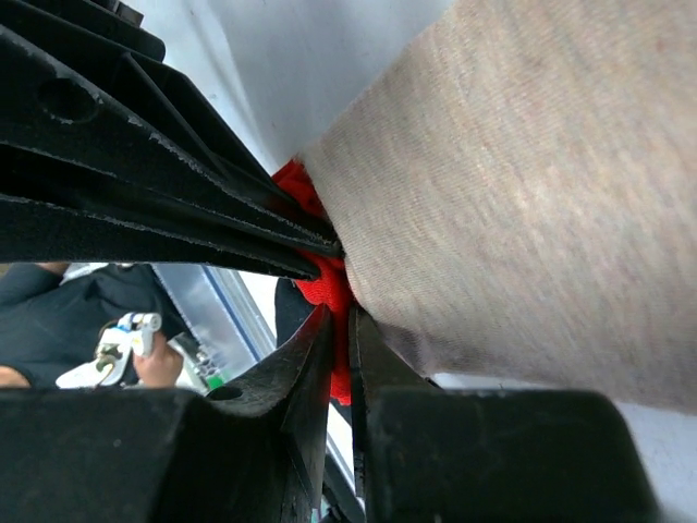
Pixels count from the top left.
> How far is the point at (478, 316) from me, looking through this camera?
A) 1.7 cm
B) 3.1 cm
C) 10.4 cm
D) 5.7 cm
C
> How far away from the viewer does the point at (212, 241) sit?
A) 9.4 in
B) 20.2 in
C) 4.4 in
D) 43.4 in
C
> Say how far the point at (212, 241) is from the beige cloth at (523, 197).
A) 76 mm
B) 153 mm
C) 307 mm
A
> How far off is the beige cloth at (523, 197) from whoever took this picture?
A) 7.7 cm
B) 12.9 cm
A
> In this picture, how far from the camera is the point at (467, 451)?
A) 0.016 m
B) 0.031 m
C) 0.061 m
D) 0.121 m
B
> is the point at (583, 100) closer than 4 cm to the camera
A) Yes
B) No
B
